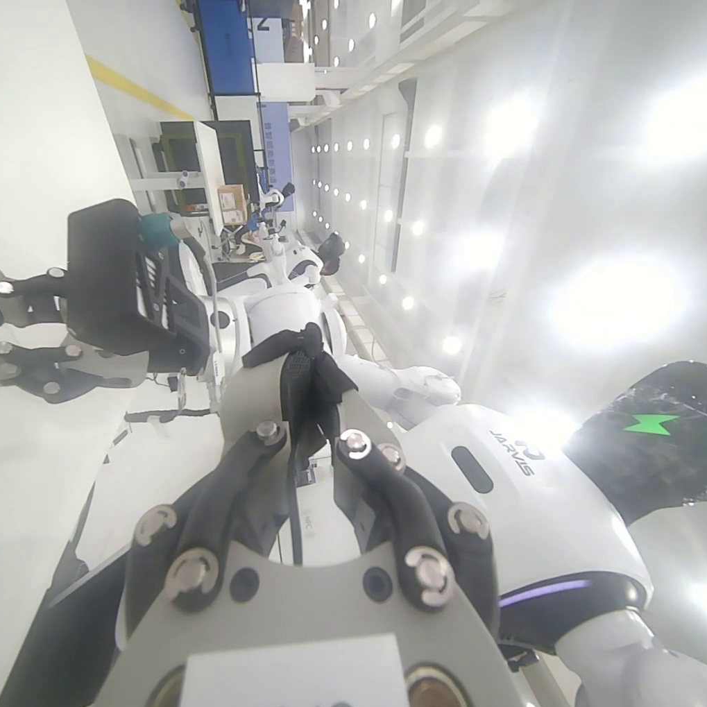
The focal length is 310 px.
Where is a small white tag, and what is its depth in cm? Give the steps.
Location: (347, 685)
Edge pixels: (184, 683), (404, 683)
Apparent span = 404 - 184 = 220 px
True span: about 3.4 cm
Distance = focal length * true span / apparent span = 310 * 3.4 / 220 = 4.8 cm
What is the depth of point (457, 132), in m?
4.216
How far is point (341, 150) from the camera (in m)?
6.643
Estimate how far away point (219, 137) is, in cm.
283.2
